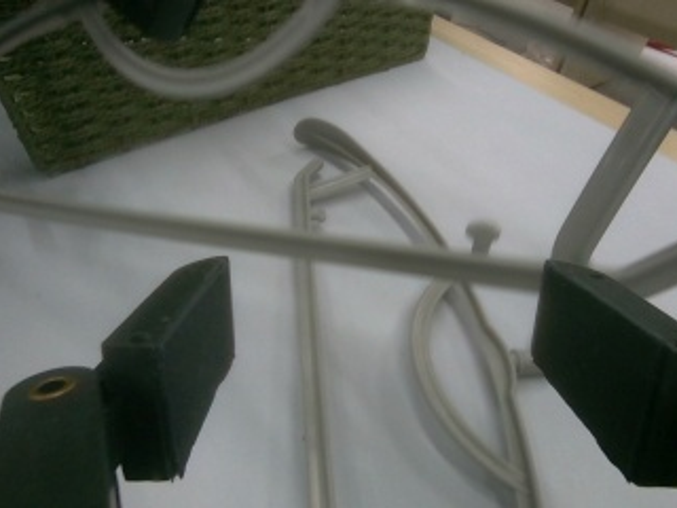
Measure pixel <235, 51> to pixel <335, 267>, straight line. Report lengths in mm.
195 mm

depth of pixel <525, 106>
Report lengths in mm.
423 mm

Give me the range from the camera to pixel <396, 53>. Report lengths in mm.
456 mm

